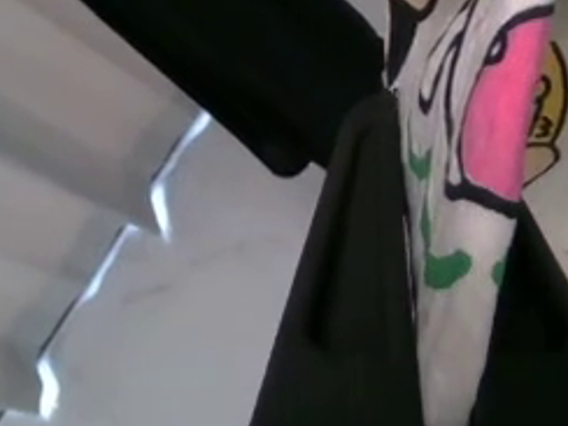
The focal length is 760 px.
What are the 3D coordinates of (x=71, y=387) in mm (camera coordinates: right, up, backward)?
(-408, -336, -1550)

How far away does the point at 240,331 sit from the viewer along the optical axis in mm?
1369

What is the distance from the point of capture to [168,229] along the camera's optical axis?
5.131 feet

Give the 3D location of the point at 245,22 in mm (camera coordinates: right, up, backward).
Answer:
(-31, 166, -648)

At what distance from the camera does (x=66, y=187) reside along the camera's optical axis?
147.9 cm

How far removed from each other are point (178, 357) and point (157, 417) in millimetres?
109

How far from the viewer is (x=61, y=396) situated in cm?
155.0

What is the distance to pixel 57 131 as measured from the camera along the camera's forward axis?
1420 millimetres

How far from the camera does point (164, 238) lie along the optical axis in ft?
5.129

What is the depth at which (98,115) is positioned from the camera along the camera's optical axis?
1462mm

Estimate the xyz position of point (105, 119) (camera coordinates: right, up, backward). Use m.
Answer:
(-0.337, 0.183, -1.480)

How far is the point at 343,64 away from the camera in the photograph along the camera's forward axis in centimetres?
71.1

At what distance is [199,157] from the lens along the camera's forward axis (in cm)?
159.7
